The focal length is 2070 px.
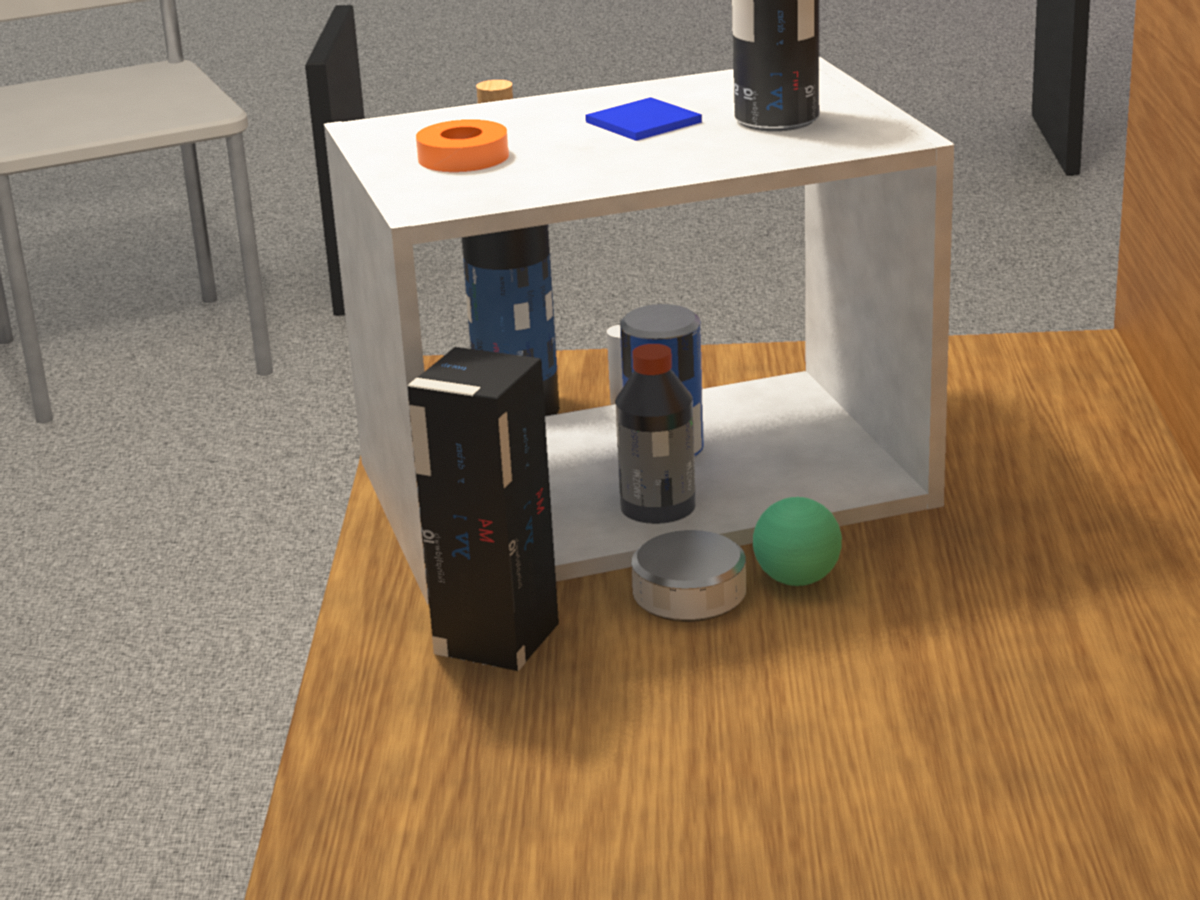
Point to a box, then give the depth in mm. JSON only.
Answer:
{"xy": [485, 505], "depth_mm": 1424}

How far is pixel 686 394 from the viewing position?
5.289 ft

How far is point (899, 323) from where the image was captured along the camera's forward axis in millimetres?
1655

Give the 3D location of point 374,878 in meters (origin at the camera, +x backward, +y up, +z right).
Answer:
(-1.274, -0.263, -0.139)

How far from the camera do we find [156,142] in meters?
3.329

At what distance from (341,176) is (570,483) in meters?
0.312

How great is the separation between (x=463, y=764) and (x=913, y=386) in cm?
50.7

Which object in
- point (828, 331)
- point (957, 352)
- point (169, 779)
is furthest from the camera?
point (169, 779)

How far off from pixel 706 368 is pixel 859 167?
0.442m

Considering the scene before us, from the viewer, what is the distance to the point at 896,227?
5.339 ft

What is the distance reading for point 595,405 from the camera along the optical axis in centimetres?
187.0

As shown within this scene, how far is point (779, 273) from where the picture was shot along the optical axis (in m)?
3.885

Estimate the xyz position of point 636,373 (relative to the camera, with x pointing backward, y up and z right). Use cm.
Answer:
(-160.5, 5.9, 2.8)

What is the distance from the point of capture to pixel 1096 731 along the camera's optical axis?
1.377 meters

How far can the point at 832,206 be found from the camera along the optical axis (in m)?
1.749

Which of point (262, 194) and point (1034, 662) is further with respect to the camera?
point (262, 194)

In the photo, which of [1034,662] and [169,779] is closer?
[1034,662]

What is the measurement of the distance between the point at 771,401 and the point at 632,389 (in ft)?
0.844
